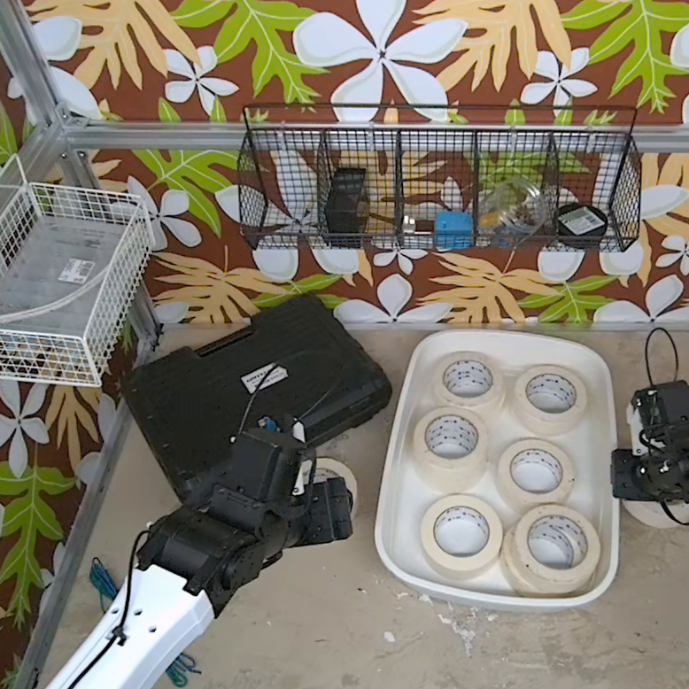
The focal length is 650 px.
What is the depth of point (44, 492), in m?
0.933
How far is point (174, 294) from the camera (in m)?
1.227
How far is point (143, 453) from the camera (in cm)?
102.6
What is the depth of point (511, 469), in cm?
100.0
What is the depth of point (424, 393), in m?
1.107
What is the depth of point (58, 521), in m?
0.977
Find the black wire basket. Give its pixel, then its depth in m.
(568, 178), 1.004 m
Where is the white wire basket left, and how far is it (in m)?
(45, 282), 0.802 m
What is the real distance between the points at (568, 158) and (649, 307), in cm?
39.9
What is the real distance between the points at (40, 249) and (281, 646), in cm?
60.3
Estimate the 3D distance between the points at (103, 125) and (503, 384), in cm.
72.3
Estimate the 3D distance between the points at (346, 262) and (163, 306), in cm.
37.6
